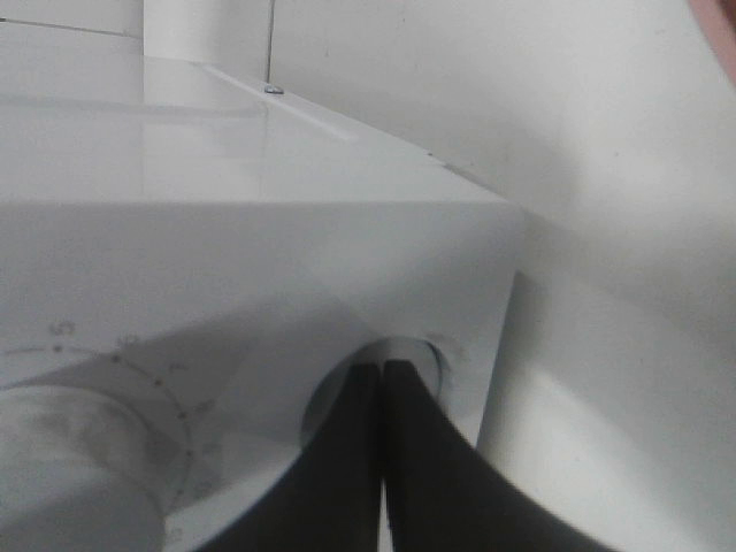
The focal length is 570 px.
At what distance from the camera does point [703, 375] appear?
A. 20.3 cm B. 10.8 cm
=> B
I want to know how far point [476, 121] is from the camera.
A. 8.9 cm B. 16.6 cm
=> B
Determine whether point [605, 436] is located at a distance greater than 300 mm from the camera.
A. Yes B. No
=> B
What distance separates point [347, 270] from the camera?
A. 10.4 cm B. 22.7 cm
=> A
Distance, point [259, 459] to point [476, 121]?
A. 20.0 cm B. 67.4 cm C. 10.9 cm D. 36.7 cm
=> C
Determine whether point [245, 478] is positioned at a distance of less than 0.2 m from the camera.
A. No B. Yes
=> B
